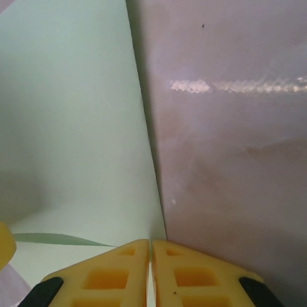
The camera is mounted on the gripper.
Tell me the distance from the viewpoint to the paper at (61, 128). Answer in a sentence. That's 10.6 cm.
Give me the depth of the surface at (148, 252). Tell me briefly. About 8.1 cm.
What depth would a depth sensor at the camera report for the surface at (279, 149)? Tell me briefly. About 5.9 cm from the camera.
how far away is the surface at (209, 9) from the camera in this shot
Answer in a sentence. The depth is 6.2 cm.
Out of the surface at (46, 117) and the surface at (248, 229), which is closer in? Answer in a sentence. I'd say the surface at (248, 229).
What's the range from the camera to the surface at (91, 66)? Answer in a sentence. Its depth is about 8.9 cm.
